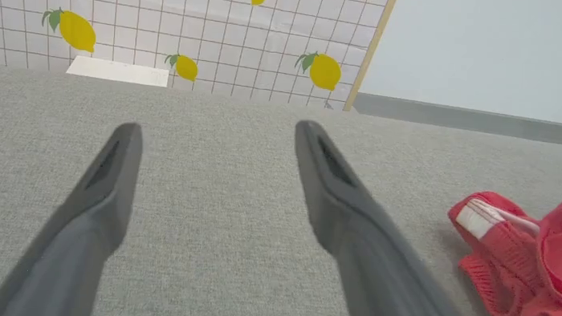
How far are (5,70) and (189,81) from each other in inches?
23.24

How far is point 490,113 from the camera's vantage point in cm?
144.0

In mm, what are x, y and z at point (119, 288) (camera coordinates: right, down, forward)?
(-90, 73, 217)

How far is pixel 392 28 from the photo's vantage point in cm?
115.2

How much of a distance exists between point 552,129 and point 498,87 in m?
0.314

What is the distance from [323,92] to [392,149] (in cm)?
62.2

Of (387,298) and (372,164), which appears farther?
(372,164)

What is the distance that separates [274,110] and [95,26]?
0.614m

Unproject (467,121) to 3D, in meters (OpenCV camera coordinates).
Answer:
(0.594, -0.126, 1.415)

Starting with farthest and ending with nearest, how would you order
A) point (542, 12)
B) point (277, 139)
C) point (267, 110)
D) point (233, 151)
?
point (542, 12)
point (267, 110)
point (277, 139)
point (233, 151)

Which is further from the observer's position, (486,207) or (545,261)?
(486,207)

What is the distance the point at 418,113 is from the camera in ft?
4.457

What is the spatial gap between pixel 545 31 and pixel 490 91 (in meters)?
0.222

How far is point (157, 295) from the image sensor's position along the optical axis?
8.75 inches

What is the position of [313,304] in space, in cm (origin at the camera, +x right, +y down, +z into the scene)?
(1.7, 8.5, 25.1)

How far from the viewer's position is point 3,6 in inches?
29.34

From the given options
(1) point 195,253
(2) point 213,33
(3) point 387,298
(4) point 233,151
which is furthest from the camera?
(2) point 213,33

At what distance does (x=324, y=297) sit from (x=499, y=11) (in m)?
1.206

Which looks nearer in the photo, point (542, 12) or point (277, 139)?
point (277, 139)

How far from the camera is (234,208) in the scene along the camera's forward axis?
0.959ft

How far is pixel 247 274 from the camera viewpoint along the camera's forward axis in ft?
0.826

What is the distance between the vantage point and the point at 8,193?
0.241m

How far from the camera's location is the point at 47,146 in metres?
0.286
